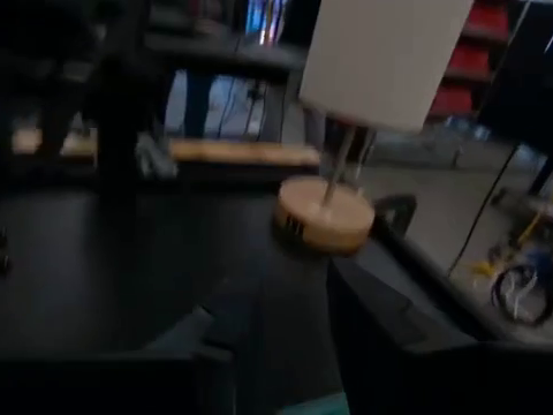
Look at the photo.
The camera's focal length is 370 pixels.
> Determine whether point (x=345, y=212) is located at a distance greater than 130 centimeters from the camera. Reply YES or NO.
NO.
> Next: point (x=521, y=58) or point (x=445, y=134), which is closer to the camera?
Point (x=521, y=58).
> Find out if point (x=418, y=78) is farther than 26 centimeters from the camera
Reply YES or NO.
YES.
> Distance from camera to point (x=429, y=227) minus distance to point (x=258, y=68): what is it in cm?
Roughly 156.9 centimeters.
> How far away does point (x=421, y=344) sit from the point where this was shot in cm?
Roughly 6.1 centimeters.
